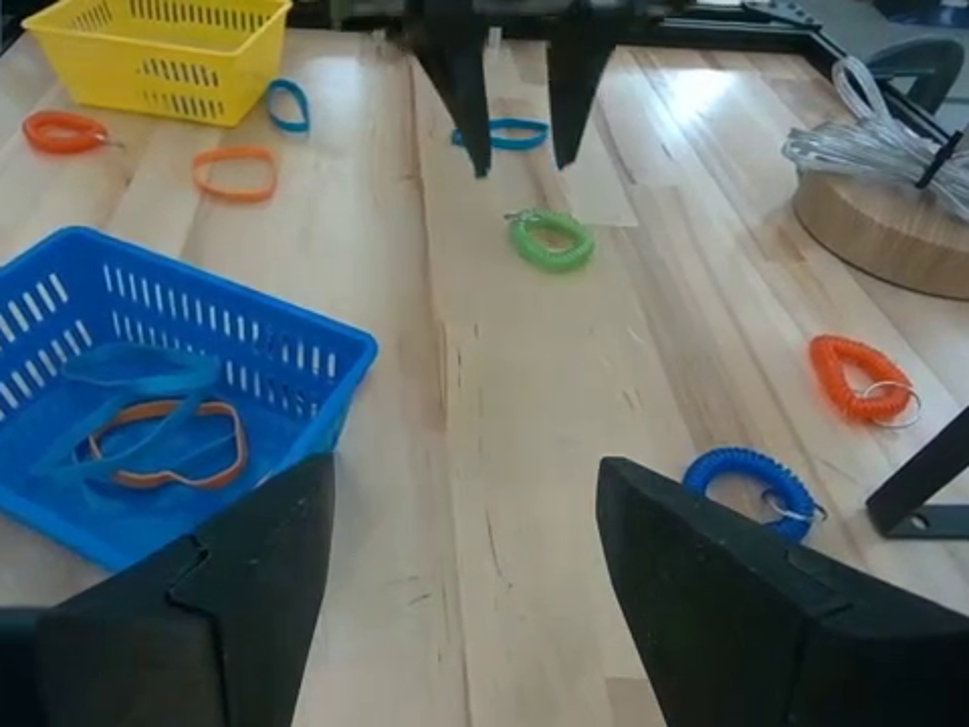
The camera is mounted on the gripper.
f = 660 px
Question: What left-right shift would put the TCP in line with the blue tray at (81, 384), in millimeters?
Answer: 157 mm left

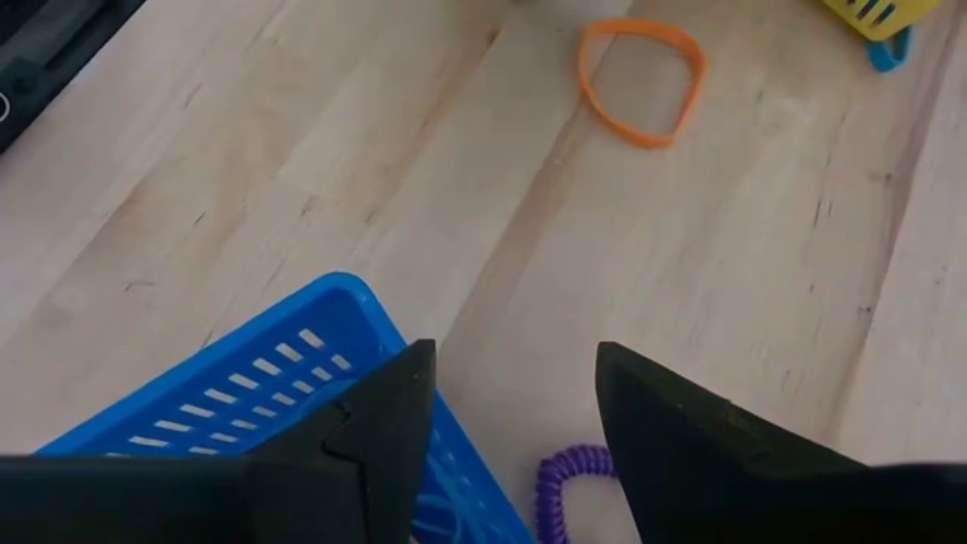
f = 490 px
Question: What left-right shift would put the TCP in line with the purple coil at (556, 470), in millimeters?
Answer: 15 mm right

